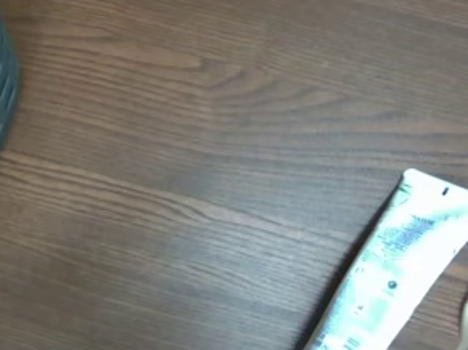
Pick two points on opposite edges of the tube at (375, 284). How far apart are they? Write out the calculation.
Actual size: about 5.5 cm
Endpoints: (351, 266), (412, 312)
Apparent size = sqrt((412 - 351)^2 + (312 - 266)^2) = 76 px
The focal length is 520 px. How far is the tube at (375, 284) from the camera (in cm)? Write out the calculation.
Depth = focal length * actual size / apparent size = 520 * 5.5 / 76 = 37.6 cm
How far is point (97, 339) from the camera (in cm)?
42.7
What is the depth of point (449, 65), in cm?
46.6
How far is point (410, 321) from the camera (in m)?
0.434
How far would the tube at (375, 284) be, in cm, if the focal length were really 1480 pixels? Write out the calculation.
Depth = focal length * actual size / apparent size = 1480 * 5.5 / 76 = 107.1 cm
